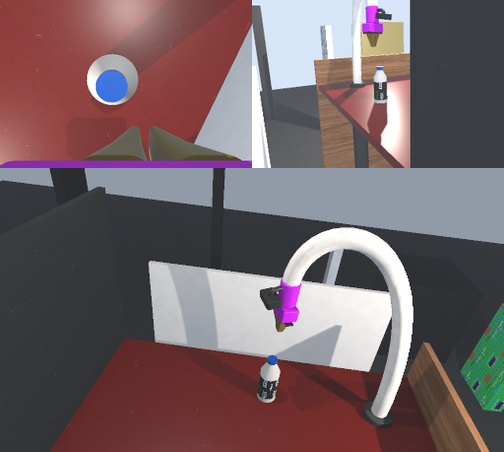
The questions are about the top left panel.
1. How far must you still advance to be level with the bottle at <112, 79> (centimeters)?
Around 8.7 cm.
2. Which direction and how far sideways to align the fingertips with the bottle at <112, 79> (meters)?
Left: 0.022 m.
